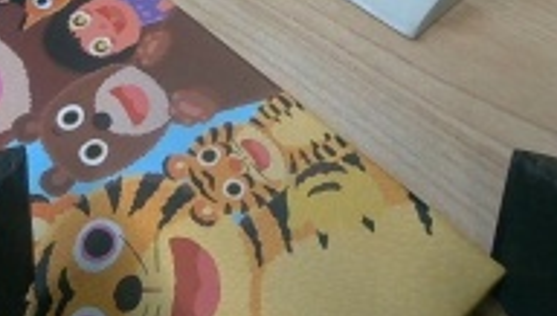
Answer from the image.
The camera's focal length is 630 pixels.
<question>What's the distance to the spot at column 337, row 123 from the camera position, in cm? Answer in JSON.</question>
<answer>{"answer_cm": 12.8}</answer>
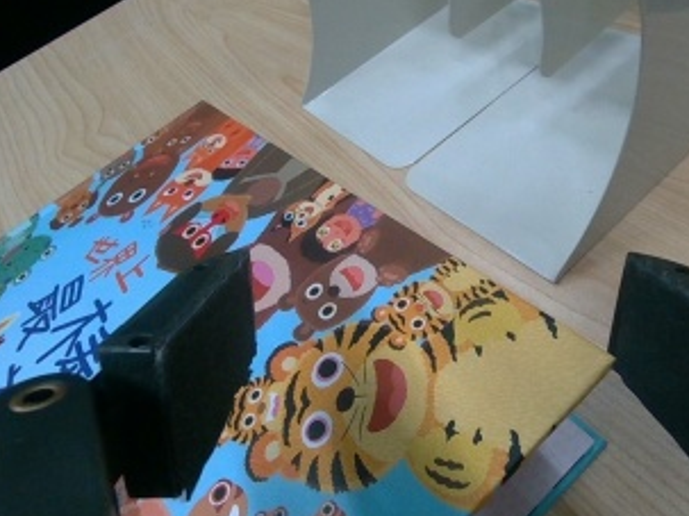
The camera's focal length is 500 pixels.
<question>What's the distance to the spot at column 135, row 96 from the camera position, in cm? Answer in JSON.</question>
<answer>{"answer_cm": 34.7}</answer>
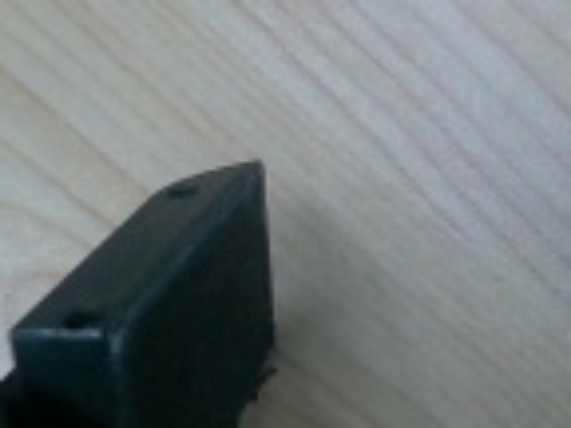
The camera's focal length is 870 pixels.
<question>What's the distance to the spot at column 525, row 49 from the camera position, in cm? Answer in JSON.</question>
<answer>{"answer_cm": 12.0}</answer>
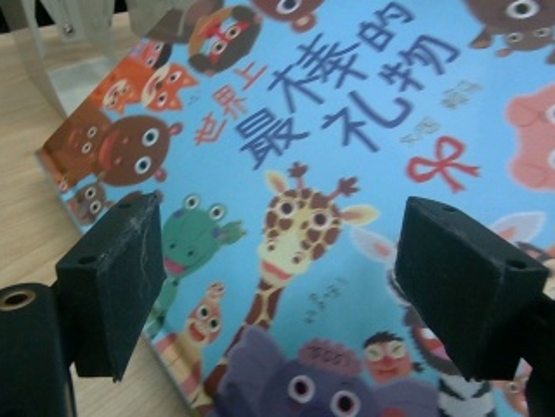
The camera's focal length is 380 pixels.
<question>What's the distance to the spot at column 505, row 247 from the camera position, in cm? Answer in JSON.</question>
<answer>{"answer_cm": 7.4}</answer>
